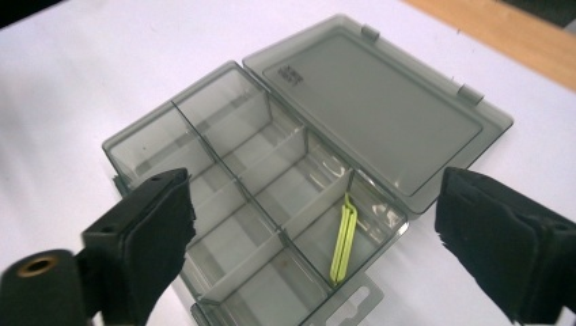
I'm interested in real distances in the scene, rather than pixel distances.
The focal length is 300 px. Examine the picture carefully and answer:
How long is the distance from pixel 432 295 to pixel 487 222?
0.503 ft

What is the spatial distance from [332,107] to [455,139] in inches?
4.12

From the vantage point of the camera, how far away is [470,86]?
0.271 m

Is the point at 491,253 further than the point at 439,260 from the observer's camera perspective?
No

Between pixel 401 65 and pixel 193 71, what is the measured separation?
21.3 cm

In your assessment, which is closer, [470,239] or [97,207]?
[470,239]

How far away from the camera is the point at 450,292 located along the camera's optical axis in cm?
19.6

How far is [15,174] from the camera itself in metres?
0.275

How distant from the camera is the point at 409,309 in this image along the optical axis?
0.635ft

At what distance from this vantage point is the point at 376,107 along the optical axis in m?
0.262

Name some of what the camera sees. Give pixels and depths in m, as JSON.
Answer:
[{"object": "yellow-green clip", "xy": [343, 238], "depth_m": 0.213}, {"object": "flat-open lid", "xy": [381, 95], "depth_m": 0.268}]

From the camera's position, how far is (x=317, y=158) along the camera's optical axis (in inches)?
9.80

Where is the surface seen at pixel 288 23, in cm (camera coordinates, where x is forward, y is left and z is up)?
(34.0, -0.1, 16.1)

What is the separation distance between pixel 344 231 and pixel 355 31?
0.699 ft

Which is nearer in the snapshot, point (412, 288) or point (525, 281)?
point (525, 281)

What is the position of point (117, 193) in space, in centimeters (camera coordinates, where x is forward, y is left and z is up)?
(25.5, 14.7, -2.7)

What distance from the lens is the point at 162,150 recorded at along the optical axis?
0.872ft

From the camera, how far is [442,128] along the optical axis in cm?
24.6
